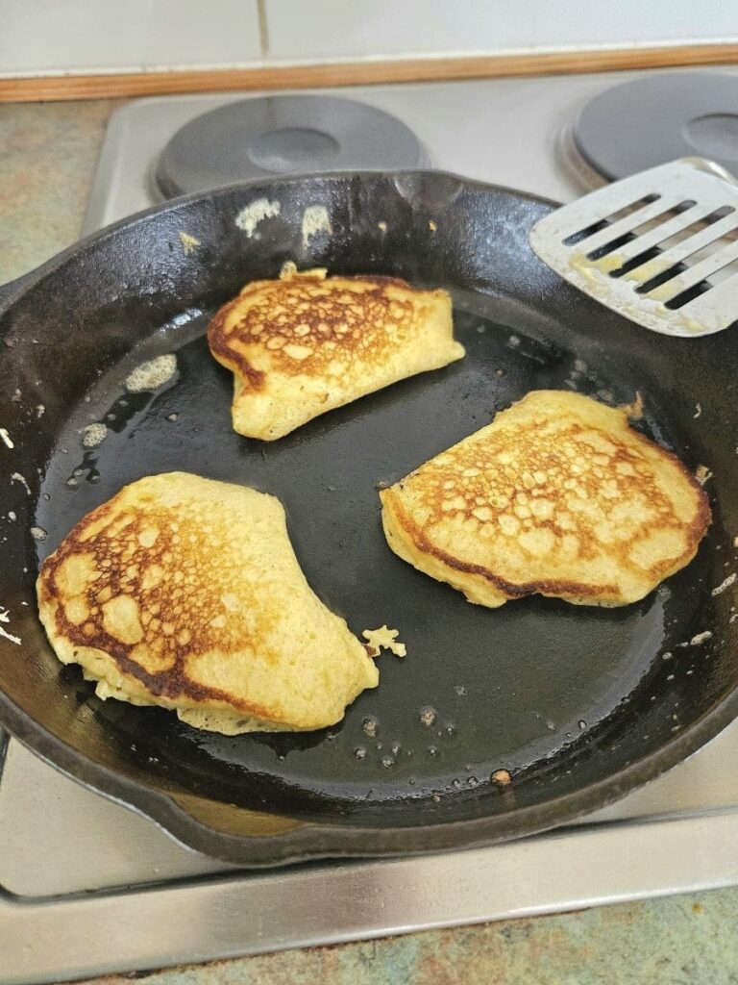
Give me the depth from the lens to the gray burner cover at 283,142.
22.9 inches
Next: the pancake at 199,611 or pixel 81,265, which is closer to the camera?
the pancake at 199,611
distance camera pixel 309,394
18.2 inches
